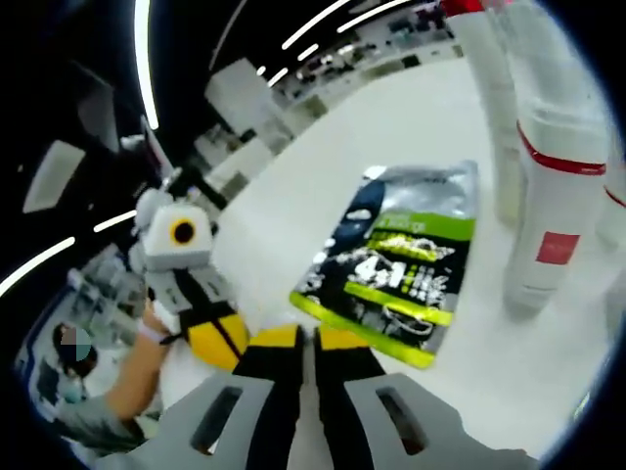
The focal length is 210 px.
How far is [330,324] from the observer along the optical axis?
125mm

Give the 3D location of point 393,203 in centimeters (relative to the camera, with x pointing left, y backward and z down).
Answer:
(-6.9, -16.1, -2.7)

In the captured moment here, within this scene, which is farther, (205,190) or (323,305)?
(205,190)

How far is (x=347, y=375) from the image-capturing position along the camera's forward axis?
0.203 ft

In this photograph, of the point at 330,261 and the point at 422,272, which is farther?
the point at 330,261

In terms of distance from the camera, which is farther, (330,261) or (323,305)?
(330,261)

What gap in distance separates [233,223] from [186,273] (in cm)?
21.9

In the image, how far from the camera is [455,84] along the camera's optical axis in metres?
0.249

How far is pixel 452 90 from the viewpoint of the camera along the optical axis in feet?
0.787

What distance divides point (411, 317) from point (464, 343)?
3.4cm

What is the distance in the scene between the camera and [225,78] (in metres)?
3.102

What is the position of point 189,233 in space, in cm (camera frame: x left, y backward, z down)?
(12.0, -18.2, -0.2)

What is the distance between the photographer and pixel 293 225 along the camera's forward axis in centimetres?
24.0

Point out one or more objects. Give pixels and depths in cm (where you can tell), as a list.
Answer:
- sachet (406, 266): 11.8 cm
- bottles (553, 166)

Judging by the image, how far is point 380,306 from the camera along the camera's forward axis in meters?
0.112

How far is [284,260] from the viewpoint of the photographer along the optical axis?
0.206m

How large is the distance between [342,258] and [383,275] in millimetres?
41

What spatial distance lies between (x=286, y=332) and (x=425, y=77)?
632 mm
